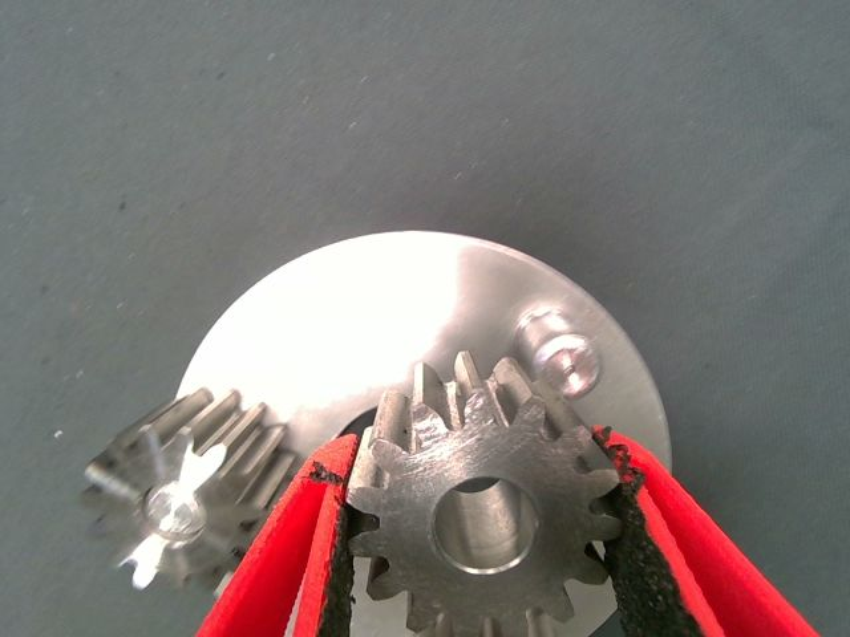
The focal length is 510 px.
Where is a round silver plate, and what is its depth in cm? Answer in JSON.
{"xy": [335, 328], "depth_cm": 12.6}
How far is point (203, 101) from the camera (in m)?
0.122
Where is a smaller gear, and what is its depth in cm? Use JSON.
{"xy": [187, 481], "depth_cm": 10.9}
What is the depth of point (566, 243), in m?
0.129
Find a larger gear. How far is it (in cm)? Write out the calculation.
Pixel: (506, 504)
Endpoints: (349, 495), (604, 495)
Size in the image = 604 - 349 = 255 px
Actual size ≈ 3.8 cm
Distance from the camera = focal length * actual size / size in the image = 510 * 3.8 / 255 = 7.6 cm
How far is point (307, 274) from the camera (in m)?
0.125
